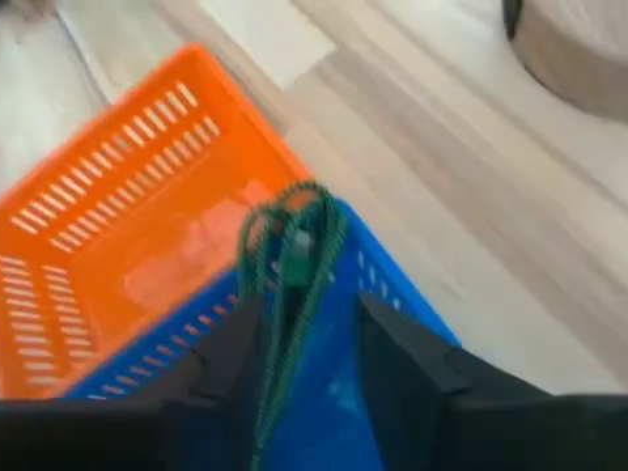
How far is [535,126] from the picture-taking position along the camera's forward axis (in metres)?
0.20

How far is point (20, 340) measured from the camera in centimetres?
17.2

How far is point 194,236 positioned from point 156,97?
74 millimetres

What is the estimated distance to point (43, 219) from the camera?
214 millimetres

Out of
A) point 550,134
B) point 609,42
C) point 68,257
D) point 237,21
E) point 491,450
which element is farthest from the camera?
point 237,21

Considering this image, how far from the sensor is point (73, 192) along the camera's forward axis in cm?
21.5

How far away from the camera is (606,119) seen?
0.644 ft

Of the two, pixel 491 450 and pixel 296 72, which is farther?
pixel 296 72

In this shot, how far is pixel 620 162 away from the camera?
0.19m

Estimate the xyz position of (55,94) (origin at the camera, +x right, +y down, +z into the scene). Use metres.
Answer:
(-0.198, -0.108, 0.304)

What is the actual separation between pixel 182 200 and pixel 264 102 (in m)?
0.08

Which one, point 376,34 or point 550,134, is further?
point 376,34

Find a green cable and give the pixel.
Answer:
(293, 283)

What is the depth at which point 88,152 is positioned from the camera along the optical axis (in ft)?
0.68

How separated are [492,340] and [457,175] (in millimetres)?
75

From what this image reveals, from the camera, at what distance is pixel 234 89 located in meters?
0.18

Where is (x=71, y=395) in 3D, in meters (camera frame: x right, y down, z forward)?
(-0.091, 0.060, 0.148)

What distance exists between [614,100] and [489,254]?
0.08 m
